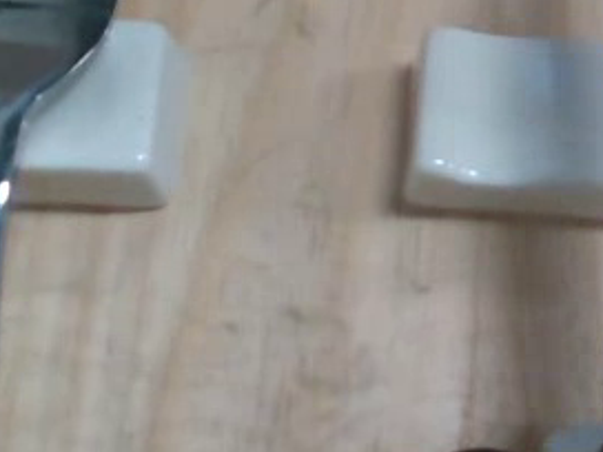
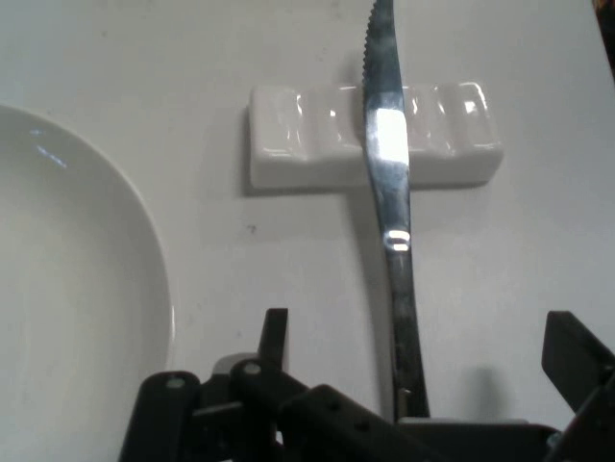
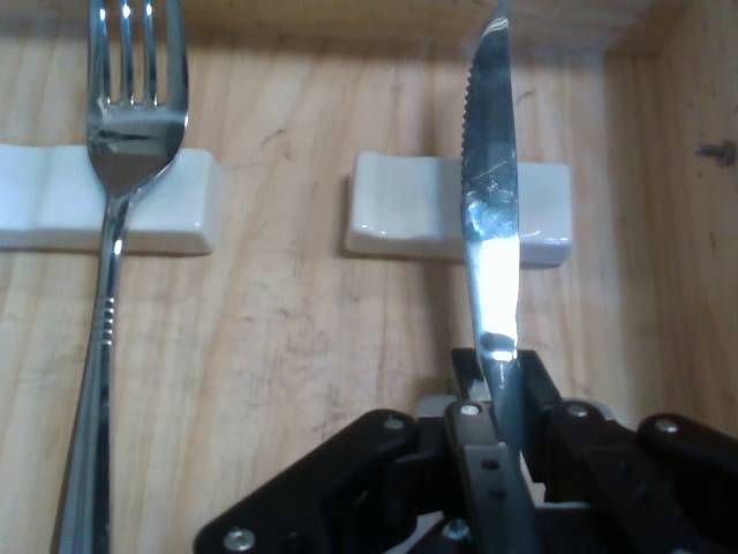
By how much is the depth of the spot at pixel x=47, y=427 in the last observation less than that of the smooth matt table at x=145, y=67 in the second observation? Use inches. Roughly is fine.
2 inches

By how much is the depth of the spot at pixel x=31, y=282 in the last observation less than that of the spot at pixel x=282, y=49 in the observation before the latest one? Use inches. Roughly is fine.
2 inches

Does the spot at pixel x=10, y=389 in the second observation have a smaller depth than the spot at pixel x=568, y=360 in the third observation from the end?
yes

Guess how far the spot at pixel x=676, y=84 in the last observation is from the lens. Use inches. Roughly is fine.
roughly 10 inches

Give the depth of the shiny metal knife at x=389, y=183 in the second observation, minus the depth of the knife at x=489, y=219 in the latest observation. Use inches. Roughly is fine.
2 inches

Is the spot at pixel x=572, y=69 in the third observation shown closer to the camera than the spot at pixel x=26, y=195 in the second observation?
no

